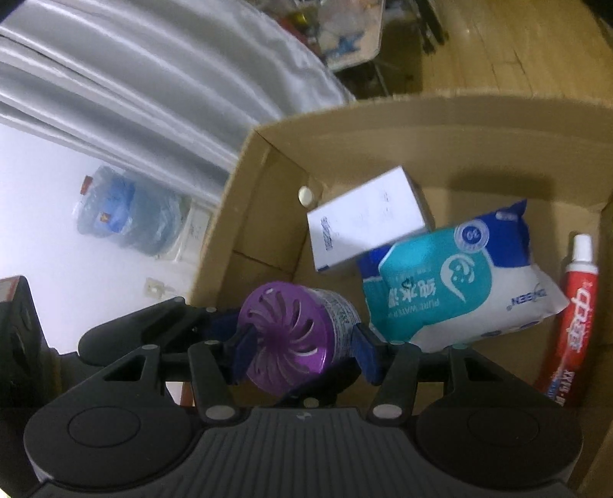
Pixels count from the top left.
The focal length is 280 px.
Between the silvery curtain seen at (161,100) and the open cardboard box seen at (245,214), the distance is 36.5 cm.
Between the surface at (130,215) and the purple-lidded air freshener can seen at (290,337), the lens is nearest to the purple-lidded air freshener can seen at (290,337).
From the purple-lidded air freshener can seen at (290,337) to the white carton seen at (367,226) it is 12.3 cm.
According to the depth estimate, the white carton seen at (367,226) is 21.8 cm from the camera.
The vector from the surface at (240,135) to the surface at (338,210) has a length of 41.1 cm.
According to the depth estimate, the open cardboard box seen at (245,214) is 24.2 cm from the camera.
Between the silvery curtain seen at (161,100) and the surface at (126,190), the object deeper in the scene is the surface at (126,190).
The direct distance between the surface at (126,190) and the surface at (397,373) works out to 99.2 cm.
